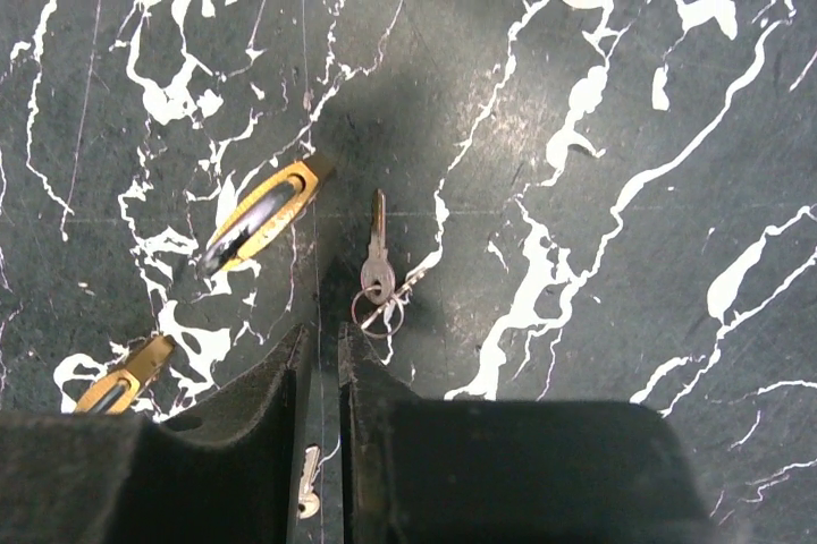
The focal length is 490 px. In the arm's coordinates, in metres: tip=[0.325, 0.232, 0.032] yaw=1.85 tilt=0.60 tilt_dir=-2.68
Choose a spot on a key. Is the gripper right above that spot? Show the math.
Key: at (378, 280)
Spot straight below the gripper: (330, 313)
Offset right in the picture ≈ 0.016 m
Offset up in the picture ≈ 0.012 m
Picture right, in the arm's axes = (cos(yaw), sin(yaw)) = (cos(1.85), sin(1.85)) = (-0.276, 0.961)
Picture up, in the arm's axes = (-sin(yaw), cos(yaw)) = (-0.961, -0.276)
Move = offset right × picture right + offset up × picture up = 0.016 × (-0.276, 0.961) + 0.012 × (-0.961, -0.276) = (-0.016, 0.012) m
Target = tip + move = (0.325, 0.232) + (-0.016, 0.012) = (0.309, 0.244) m
Length of the move = √((-0.016)² + 0.012²) = 0.02000 m
Lined up (within 0.02 m)? 0.02000 ≥ 0.02, so no
